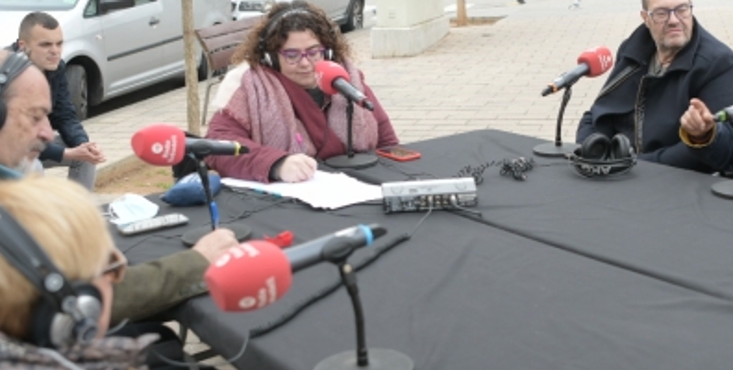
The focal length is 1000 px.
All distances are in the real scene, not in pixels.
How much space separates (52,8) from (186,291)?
7464mm

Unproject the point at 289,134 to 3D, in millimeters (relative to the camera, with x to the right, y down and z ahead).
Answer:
(-280, -188, 3779)

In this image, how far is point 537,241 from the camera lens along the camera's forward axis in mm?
2646

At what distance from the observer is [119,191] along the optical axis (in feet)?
23.0

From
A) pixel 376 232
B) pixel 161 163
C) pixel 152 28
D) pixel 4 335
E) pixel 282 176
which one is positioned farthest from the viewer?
pixel 152 28

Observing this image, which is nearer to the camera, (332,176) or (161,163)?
(161,163)

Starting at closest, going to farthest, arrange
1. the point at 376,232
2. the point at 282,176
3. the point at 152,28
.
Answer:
the point at 376,232
the point at 282,176
the point at 152,28

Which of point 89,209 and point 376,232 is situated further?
point 376,232

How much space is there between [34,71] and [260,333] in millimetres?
1000

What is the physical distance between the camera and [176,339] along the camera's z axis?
2.90 m

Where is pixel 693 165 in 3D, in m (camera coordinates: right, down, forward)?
(1.23, -0.08, 3.66)

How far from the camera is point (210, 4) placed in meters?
11.3

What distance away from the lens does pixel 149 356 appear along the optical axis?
8.95ft

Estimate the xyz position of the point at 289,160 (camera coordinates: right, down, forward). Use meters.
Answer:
(-0.26, -0.08, 3.45)

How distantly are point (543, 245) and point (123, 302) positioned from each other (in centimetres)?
105

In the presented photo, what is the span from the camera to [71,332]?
1505mm

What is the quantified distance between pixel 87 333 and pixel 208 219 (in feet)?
5.23

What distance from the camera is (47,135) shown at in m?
2.80

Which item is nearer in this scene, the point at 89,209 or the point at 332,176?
the point at 89,209

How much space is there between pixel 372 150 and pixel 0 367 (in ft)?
8.32

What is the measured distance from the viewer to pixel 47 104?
2.70 meters

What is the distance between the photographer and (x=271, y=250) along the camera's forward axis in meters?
1.71

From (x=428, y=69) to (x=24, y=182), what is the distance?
32.6ft
